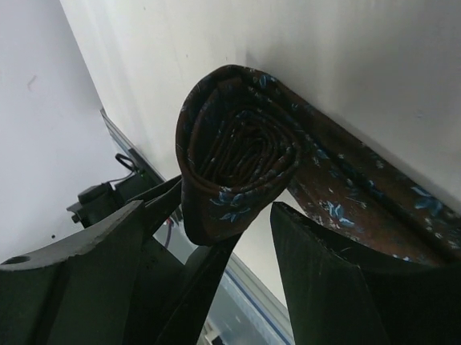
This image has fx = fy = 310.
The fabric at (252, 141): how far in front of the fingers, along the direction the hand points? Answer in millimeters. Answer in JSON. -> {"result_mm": 27}
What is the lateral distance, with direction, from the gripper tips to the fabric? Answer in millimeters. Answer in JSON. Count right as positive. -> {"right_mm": 23}
